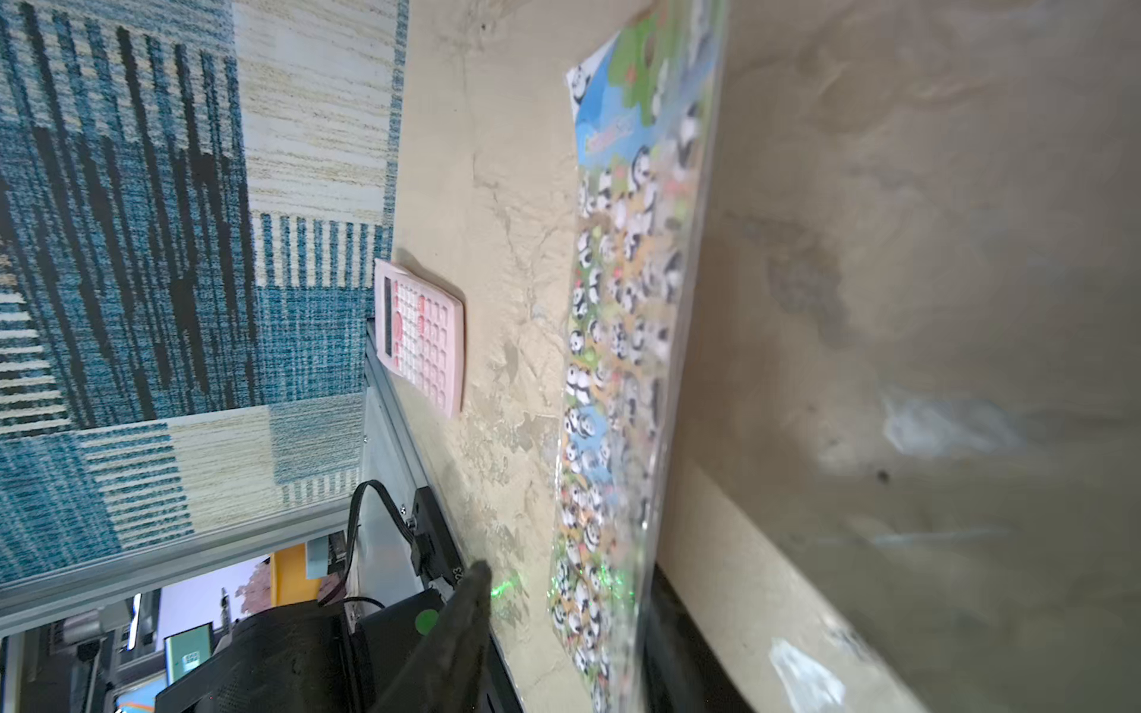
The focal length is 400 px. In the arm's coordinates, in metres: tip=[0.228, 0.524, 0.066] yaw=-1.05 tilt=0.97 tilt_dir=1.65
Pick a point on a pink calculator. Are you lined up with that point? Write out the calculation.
Pink calculator: pixel (419, 337)
Spot straight below the gripper: (694, 517)
Error right in the image ≈ -0.212 m
Error up in the image ≈ 0.041 m
Image right, in the arm's axes = (cos(yaw), sin(yaw)) = (cos(-1.05), sin(-1.05)) = (0.498, -0.867)
Image up, in the arm's axes = (-sin(yaw), cos(yaw)) = (0.867, 0.498)
Move = error right × image right + error up × image up = -0.212 × (0.498, -0.867) + 0.041 × (0.867, 0.498) = (-0.070, 0.204) m
Goal = tip + move = (0.228, 0.524) + (-0.070, 0.204) = (0.158, 0.728) m
Distance to move = √((-0.070)² + 0.204²) = 0.216 m
Lined up (within 0.02 m)? 0.216 ≥ 0.02, so no
